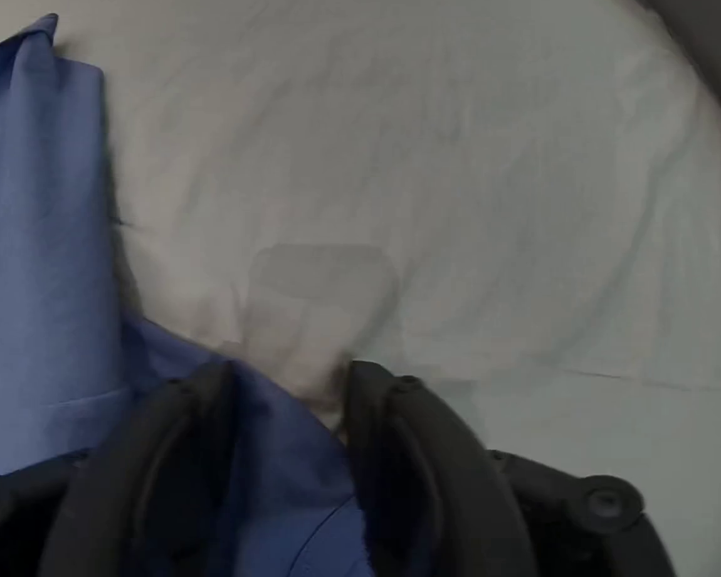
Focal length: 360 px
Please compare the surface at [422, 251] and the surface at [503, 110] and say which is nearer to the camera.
It looks like the surface at [422, 251] is nearer.
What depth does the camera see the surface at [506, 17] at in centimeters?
Roughly 21.0 centimeters.
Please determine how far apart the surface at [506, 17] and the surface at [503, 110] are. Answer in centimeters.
Best guess: 12.8 centimeters.
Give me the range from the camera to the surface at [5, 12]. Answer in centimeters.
Around 10.5 centimeters.
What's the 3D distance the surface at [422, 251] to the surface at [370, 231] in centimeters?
The distance is about 2.0 centimeters.
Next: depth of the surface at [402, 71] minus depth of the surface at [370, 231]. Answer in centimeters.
The surface at [402, 71] sits 3.0 centimeters further back.
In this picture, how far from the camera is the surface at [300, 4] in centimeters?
Roughly 15.7 centimeters from the viewpoint.
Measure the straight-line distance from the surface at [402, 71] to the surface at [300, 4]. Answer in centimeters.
Just about 7.7 centimeters.
